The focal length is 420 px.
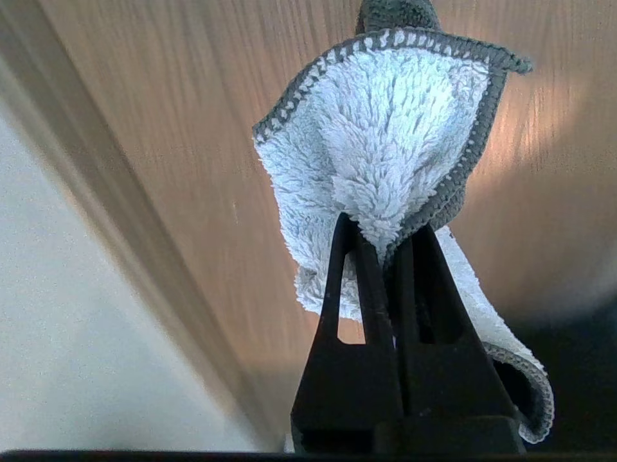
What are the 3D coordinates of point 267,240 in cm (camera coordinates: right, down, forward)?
(-4.7, 1.2, 49.0)

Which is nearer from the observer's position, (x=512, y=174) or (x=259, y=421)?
(x=512, y=174)

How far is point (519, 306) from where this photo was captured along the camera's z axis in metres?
0.531

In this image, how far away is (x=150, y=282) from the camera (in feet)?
1.536

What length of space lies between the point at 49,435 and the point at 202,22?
35.1cm

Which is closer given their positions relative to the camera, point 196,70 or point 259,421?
point 196,70

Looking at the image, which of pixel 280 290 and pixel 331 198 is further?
pixel 280 290

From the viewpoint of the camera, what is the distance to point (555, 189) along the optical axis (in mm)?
393

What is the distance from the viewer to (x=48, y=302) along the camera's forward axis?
0.354 m

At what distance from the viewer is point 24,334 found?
1.090 ft

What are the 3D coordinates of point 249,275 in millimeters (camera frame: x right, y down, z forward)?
(-74, 57, 541)

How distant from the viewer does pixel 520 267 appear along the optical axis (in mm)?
477

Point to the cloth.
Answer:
[376,147]

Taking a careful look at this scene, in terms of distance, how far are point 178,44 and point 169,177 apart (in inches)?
5.48

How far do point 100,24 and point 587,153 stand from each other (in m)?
0.418

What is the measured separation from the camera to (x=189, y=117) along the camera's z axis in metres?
0.382

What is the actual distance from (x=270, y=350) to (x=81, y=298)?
34.6 cm

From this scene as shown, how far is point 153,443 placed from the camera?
1.652ft
